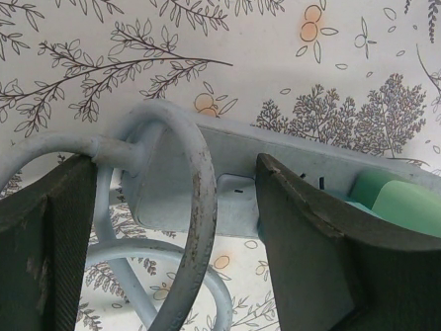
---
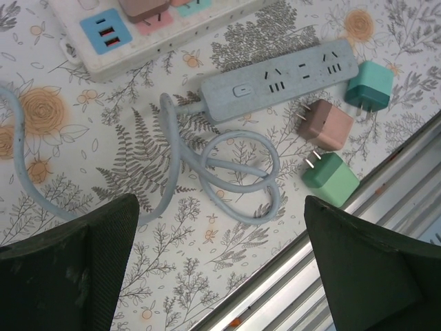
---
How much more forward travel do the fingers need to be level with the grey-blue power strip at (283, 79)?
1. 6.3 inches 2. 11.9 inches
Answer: 1. 6.3 inches
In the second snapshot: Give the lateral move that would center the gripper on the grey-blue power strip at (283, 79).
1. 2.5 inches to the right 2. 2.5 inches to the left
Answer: 1. 2.5 inches to the right
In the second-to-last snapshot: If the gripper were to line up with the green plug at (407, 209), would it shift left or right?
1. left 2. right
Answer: 2. right
